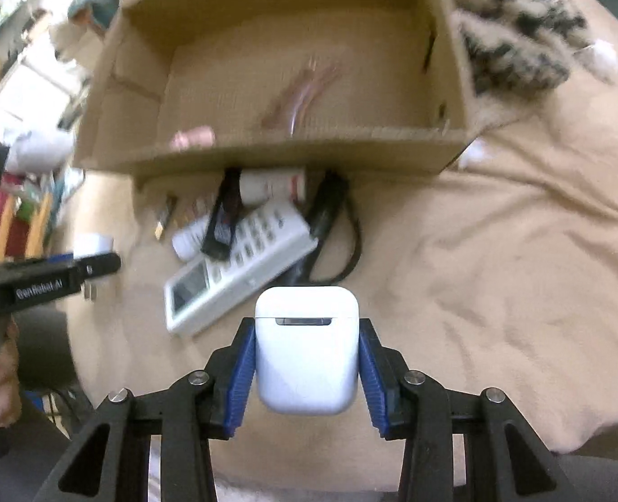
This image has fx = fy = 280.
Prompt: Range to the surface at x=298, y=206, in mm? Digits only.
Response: 202

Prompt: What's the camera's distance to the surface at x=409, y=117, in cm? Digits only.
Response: 19

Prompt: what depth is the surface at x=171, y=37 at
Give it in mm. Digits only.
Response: 226

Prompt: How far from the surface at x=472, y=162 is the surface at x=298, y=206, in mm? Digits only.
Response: 137

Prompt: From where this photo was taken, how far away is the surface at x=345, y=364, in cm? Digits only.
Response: 10

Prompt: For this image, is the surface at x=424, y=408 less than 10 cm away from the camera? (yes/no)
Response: Yes

